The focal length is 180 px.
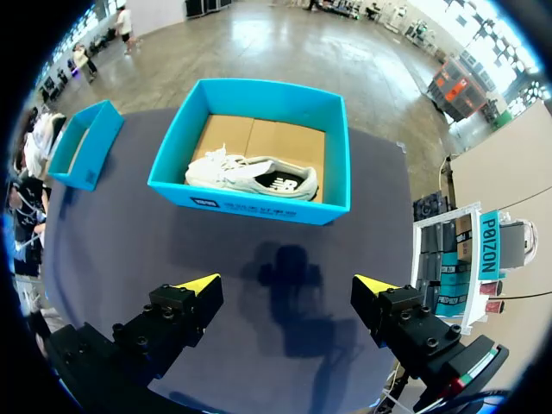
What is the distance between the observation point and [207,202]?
1.098ft

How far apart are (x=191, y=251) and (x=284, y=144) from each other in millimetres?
360

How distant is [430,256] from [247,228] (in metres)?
1.36

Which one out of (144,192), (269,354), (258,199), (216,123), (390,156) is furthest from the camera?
(390,156)

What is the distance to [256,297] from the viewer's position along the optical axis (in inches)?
14.66

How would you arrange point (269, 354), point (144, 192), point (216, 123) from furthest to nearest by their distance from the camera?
point (216, 123) → point (144, 192) → point (269, 354)

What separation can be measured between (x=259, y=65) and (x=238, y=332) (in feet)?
7.96

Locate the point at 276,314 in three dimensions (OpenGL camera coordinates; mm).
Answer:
(-27, -234, -368)

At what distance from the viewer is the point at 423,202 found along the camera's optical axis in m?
1.27

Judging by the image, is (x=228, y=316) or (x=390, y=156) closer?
(x=228, y=316)

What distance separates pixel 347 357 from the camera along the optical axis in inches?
14.00

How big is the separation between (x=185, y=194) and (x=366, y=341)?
0.57m

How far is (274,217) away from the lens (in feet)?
1.33

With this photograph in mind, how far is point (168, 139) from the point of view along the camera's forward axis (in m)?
0.29

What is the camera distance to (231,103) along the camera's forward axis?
1.368 feet

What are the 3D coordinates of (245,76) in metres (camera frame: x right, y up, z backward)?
(-0.470, 1.489, -1.543)

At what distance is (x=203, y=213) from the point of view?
399 millimetres

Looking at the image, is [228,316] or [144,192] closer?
[228,316]

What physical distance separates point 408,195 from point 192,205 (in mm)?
625

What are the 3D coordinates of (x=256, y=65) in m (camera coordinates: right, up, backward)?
(-0.377, 1.739, -1.620)

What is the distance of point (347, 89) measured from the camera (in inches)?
67.17

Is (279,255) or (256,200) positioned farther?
(279,255)

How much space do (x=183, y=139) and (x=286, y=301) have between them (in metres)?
0.45
